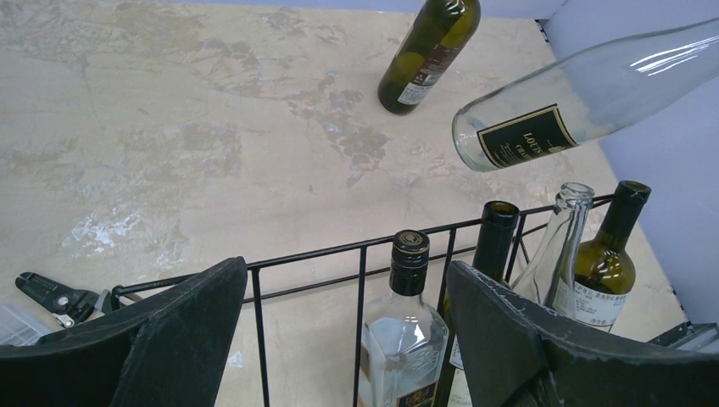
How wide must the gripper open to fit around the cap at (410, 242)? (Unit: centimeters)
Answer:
Somewhere near 2.8 centimeters.
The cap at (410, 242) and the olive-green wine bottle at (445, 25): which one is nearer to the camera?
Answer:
The cap, by the look of it.
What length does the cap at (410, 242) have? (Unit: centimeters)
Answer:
Estimated 5.2 centimeters.
